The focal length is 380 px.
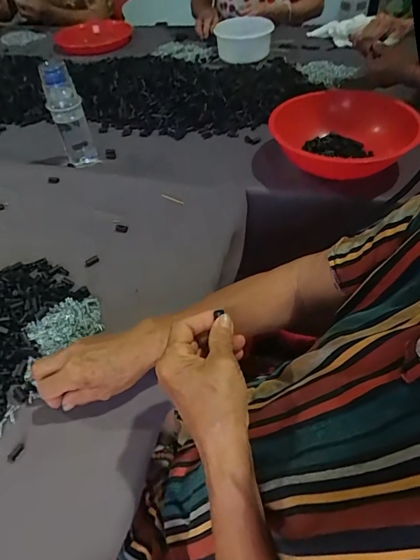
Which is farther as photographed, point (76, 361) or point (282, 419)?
point (76, 361)

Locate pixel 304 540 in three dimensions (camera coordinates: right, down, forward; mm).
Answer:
(57, 157, 230)

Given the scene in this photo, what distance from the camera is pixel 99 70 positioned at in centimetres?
93.0

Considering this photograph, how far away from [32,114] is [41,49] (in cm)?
35.5

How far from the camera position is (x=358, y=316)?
1.055 ft

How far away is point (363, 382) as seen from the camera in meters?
0.256

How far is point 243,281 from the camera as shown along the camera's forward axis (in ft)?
1.502

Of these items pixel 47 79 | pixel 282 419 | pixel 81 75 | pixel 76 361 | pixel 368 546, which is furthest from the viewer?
pixel 81 75

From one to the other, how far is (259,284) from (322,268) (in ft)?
0.243

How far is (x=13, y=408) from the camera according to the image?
42.3cm

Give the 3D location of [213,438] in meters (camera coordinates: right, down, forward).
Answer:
(0.002, 0.109, 0.265)

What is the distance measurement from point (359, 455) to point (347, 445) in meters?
0.013

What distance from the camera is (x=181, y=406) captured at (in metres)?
0.287

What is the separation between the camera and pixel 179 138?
2.693 feet

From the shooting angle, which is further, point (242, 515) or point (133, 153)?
point (133, 153)

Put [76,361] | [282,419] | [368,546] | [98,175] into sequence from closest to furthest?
[368,546], [282,419], [76,361], [98,175]

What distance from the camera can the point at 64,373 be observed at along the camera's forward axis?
37.8 cm

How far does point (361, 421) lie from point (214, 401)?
9.7cm

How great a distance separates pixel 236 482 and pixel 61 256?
0.506 metres

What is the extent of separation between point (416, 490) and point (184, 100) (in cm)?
84.0

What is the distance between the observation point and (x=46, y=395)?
0.397 metres

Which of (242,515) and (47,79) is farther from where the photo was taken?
(47,79)

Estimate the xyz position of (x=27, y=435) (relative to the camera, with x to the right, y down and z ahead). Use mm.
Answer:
(-191, 162, 401)
